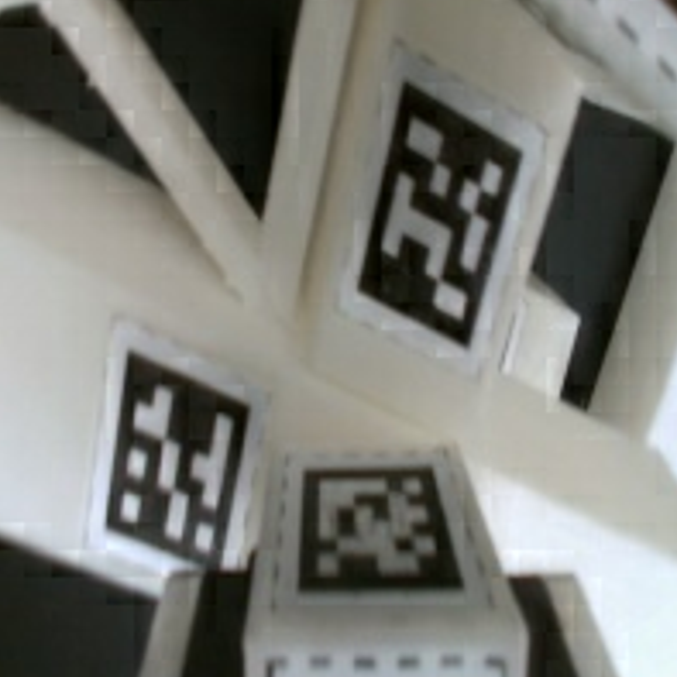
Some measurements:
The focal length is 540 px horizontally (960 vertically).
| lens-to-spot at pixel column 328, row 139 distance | 90 millimetres |
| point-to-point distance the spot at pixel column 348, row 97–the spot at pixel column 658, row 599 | 86 millimetres |
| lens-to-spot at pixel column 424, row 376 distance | 92 millimetres |
